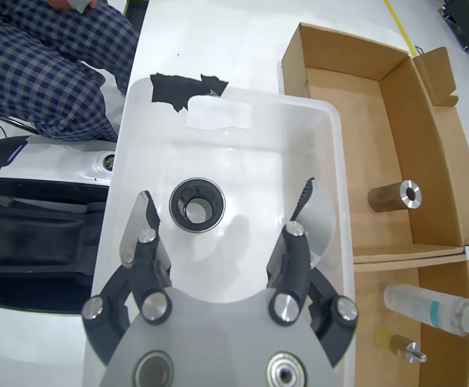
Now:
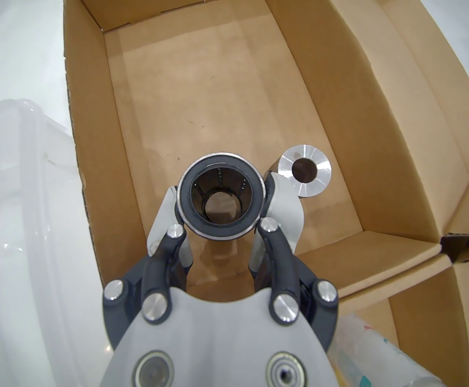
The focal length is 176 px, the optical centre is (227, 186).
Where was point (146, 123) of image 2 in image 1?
hidden
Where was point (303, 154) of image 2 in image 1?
[410, 186]
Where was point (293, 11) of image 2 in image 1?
[402, 105]
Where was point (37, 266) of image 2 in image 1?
[341, 192]
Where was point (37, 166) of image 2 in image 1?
[338, 144]
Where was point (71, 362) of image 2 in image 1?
[348, 245]
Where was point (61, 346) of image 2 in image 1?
[345, 235]
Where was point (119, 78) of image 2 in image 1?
hidden
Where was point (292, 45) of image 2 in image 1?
[393, 122]
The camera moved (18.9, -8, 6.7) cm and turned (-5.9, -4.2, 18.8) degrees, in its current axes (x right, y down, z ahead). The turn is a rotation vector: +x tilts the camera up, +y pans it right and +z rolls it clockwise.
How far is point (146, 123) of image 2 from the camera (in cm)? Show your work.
Same point in image 1: hidden, so can't triangulate
Depth by eye ≈ 18.1 cm
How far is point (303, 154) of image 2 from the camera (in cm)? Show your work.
Same point in image 1: (410, 186)
Lens distortion: too large to triangulate
Depth by eye ≈ 12.2 cm
